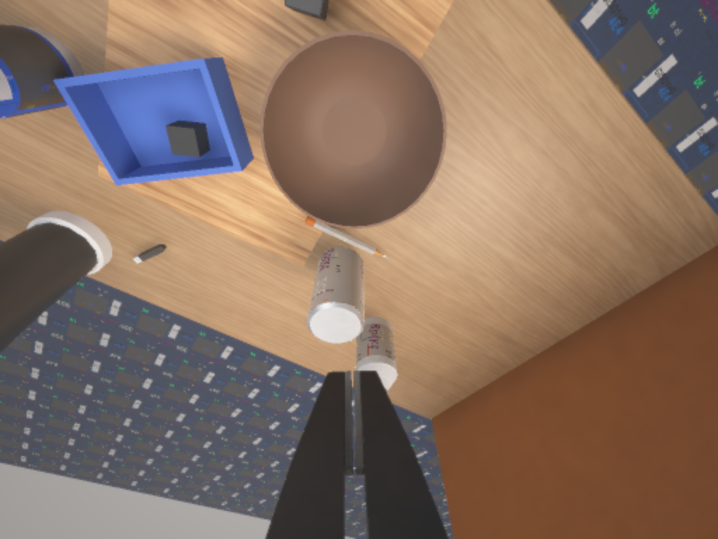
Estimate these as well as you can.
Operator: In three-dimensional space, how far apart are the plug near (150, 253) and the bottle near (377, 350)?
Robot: They're about 34.7 cm apart.
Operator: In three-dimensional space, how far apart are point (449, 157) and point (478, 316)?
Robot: They're about 27.3 cm apart.
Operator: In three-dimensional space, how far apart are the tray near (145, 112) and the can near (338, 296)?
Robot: They're about 28.5 cm apart.
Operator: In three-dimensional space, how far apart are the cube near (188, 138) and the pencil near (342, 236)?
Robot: They're about 20.0 cm apart.
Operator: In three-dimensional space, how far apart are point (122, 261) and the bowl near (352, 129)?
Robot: They're about 38.3 cm apart.
